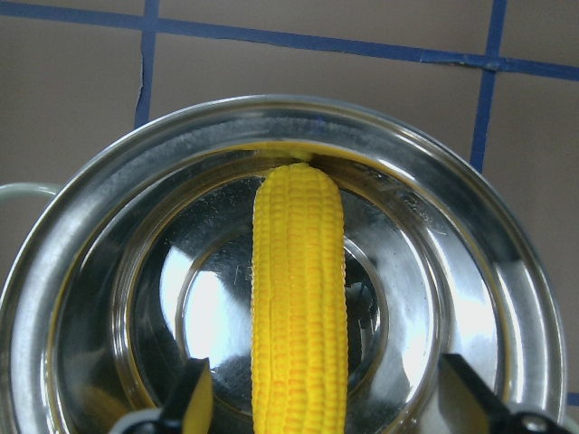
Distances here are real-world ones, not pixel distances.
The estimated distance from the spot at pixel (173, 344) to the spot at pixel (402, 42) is 25.8 cm.
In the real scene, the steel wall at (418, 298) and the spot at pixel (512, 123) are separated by 14.8 cm, point to point.
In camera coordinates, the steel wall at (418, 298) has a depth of 26.2 cm.
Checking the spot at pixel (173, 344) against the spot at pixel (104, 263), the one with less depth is the spot at pixel (104, 263).
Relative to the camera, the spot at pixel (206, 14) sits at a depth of 29.0 cm.
